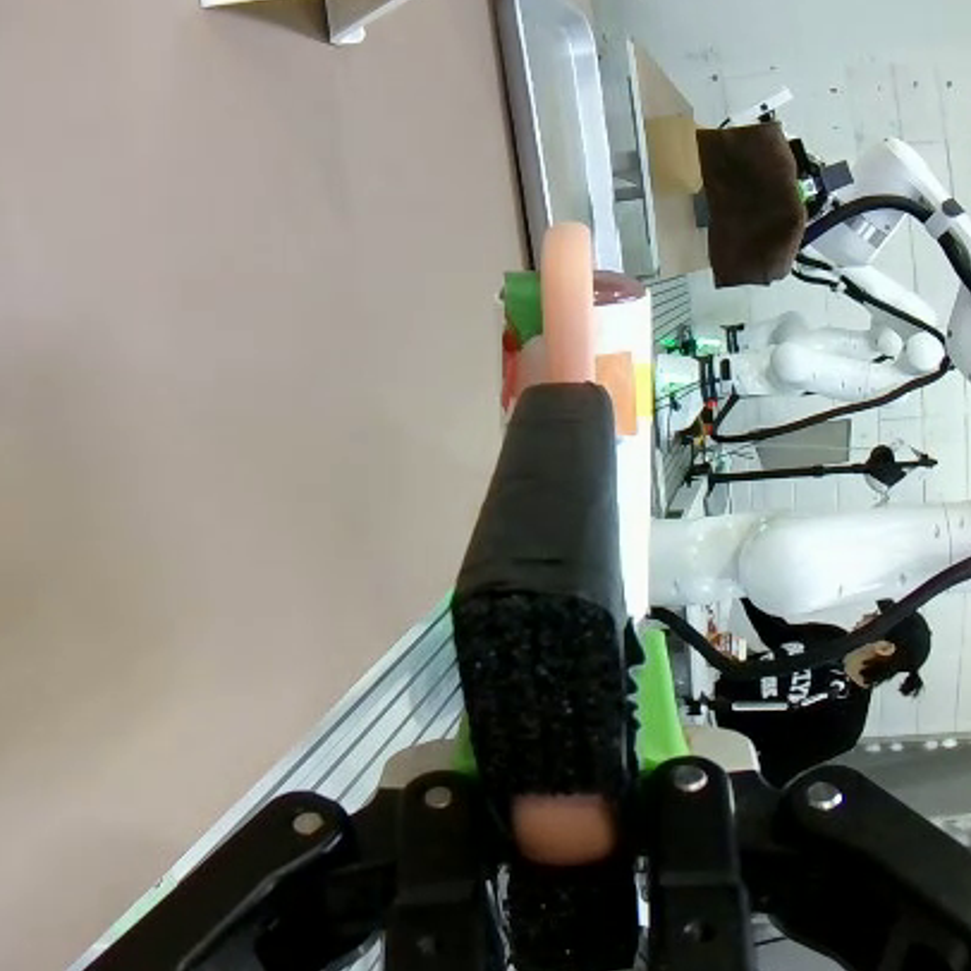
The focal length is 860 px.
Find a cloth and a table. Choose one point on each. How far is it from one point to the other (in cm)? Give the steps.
Cloth: at (754, 197), depth ≈ 76.8 cm
Table: at (92, 405), depth ≈ 28.6 cm
Gap in the image plane ≈ 43.4 cm
Depth gap = 76.8 − 28.6 = 48.2 cm
Straight-line distance = √(gap in the image plane² + depth gap²) = √(43.4² + 48.2²) = 64.9 cm
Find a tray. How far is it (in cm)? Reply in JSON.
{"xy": [556, 92], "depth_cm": 89.4}
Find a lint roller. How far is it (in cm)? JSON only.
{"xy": [568, 328], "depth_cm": 17.8}
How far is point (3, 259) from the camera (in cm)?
24.4
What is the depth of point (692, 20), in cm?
385.5
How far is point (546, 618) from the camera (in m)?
0.099
